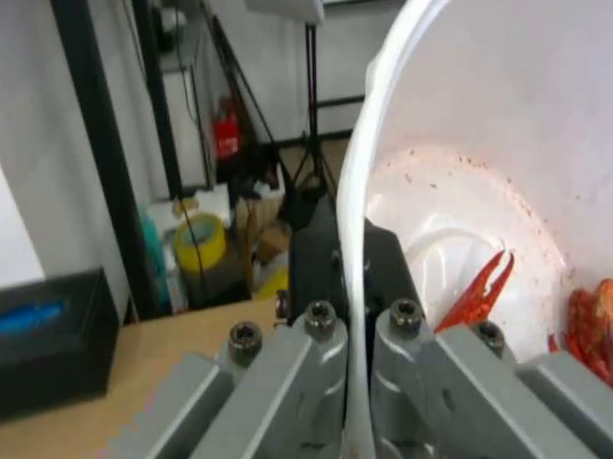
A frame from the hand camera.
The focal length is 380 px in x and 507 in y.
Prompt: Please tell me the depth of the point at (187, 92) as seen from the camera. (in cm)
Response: approximately 158cm

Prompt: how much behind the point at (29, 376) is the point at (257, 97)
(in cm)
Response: approximately 229cm

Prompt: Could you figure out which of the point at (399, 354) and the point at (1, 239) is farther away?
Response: the point at (1, 239)

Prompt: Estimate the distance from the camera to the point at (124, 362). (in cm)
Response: approximately 60cm

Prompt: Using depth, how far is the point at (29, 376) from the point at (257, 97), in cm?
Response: approximately 246cm

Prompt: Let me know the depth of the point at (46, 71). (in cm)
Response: approximately 63cm

